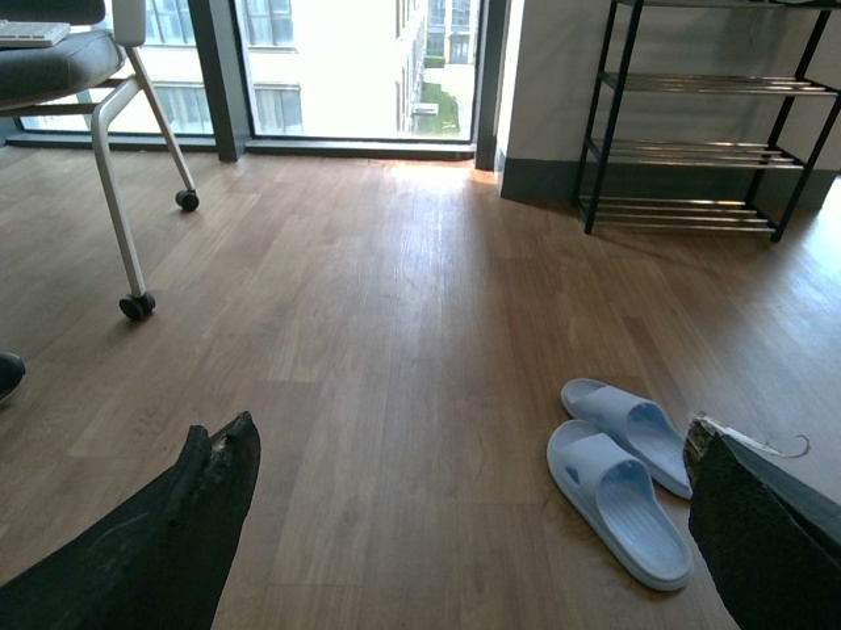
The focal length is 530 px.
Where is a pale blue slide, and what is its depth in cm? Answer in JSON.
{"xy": [602, 479], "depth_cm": 65.7}
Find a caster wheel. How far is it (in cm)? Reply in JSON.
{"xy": [136, 309], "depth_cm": 99.0}
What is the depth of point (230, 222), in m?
1.404
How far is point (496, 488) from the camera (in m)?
0.715
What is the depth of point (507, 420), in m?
0.816
